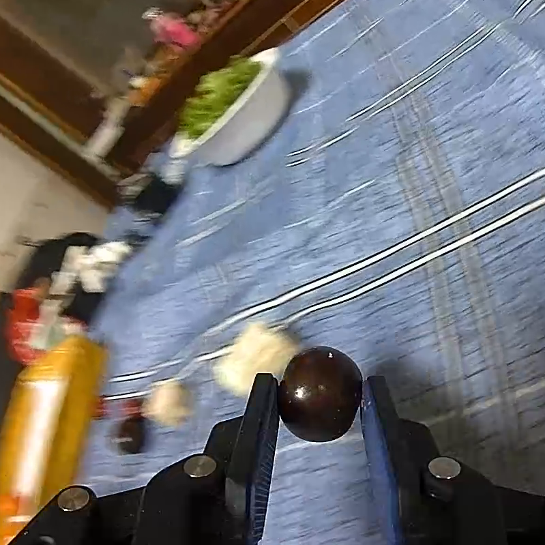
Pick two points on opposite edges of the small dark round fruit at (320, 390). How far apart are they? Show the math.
Physical span ≈ 2.9 cm
Opposite edges: (302, 439), (336, 350)
Apparent span = √((336 - 302)² + (439 - 350)²) = 95 px
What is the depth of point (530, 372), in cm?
12.0
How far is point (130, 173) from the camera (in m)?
1.474
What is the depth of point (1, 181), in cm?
149.6
